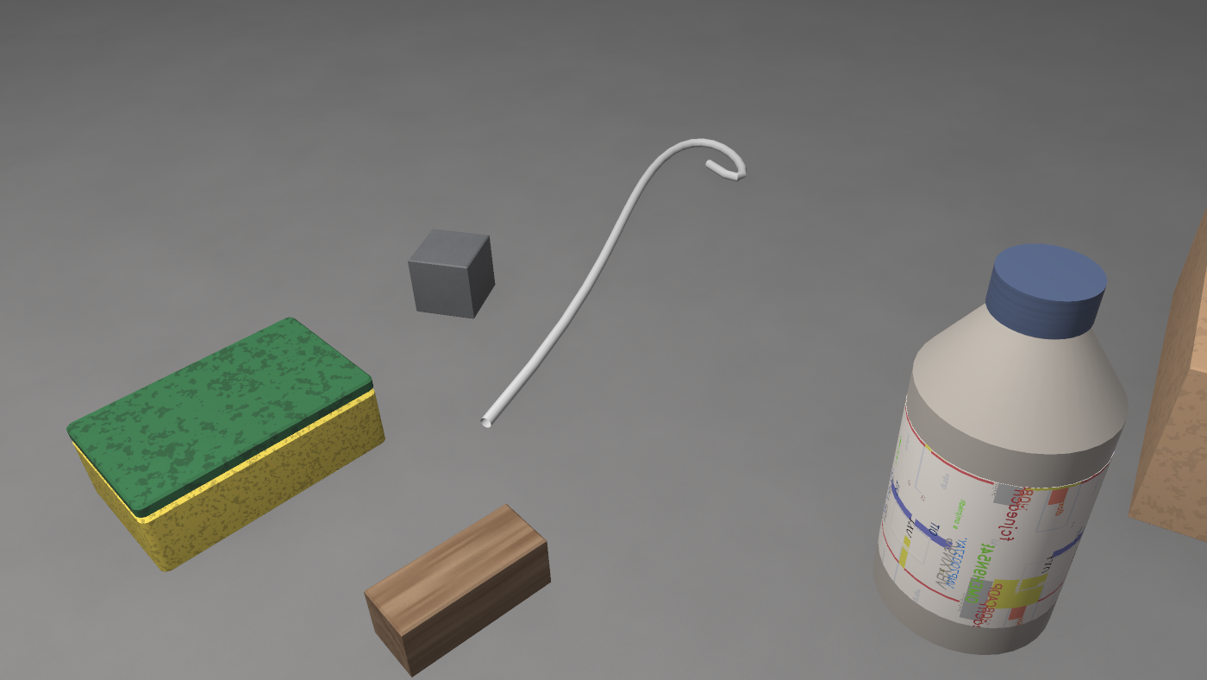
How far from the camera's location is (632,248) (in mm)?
554

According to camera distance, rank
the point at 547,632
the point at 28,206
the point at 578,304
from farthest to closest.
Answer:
the point at 28,206
the point at 578,304
the point at 547,632

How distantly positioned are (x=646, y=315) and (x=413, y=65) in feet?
1.275

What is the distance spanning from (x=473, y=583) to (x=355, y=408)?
10.8 cm

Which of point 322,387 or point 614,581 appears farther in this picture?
point 322,387

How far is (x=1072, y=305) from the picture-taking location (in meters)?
0.270

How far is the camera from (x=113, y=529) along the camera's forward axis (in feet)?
1.304

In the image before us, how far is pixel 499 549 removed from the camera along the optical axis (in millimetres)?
350

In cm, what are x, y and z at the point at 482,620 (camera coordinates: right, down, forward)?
(-4.3, 9.9, 34.9)

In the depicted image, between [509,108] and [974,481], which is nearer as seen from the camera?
[974,481]

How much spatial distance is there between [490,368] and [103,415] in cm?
16.6

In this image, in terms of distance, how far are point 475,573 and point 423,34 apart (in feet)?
2.009

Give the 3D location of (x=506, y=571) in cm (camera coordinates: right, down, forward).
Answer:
(-3.4, 8.1, 34.6)

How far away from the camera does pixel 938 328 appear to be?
48.6cm

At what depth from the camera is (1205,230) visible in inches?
17.27

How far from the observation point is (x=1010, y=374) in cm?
28.3

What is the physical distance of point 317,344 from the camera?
0.430 meters
